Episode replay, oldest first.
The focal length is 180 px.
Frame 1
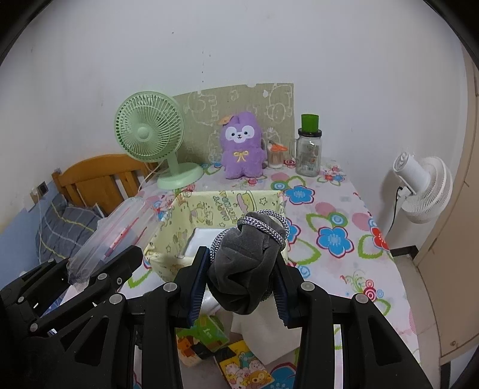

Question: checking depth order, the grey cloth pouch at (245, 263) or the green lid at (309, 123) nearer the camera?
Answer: grey cloth pouch

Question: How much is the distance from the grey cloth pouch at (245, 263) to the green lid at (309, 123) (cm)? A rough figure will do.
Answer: 48

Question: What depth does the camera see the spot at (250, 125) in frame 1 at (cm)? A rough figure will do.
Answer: 55

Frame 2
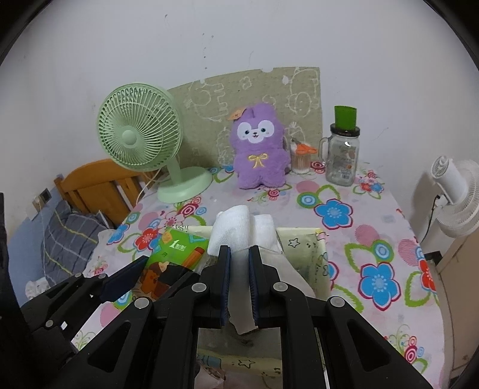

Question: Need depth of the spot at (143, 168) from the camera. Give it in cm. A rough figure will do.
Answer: 39

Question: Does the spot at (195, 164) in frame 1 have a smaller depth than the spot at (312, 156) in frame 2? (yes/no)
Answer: no

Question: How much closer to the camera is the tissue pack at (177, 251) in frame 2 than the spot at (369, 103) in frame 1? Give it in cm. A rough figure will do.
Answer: 34

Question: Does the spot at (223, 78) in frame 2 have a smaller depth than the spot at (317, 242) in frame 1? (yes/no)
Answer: no

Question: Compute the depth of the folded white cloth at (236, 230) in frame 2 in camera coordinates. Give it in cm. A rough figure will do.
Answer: 12

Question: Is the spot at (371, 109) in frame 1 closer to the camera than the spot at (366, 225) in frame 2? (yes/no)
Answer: no

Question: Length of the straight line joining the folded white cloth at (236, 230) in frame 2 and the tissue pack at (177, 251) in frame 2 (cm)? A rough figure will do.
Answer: 5

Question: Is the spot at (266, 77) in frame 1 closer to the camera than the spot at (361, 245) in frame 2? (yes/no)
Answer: no

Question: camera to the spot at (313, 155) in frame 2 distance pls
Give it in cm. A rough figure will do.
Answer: 46

